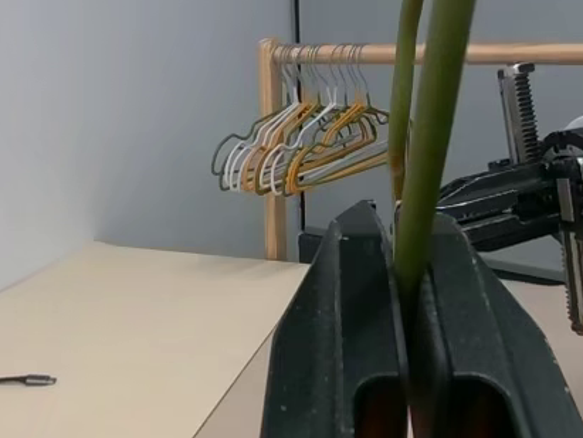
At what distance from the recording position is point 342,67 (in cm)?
75.2

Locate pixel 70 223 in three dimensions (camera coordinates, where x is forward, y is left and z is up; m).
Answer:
(0.831, 0.319, -0.006)

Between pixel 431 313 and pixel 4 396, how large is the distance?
1.833 feet

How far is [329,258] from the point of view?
0.075 metres

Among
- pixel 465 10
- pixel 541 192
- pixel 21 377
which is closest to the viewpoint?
pixel 465 10

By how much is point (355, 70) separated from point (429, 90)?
0.707m

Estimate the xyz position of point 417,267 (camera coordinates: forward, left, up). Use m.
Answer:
(0.069, -0.016, -0.006)

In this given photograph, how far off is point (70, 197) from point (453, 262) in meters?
0.829

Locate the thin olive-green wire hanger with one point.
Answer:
(448, 63)

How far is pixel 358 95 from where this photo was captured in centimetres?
76.2

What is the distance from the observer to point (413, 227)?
68 mm

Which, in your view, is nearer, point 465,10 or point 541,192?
point 465,10

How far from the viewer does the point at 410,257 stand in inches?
2.72

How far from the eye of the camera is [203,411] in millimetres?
493

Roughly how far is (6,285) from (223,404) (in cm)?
39.8

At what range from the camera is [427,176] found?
0.210ft

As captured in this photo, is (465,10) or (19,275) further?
(19,275)

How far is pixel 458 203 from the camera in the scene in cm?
23.2
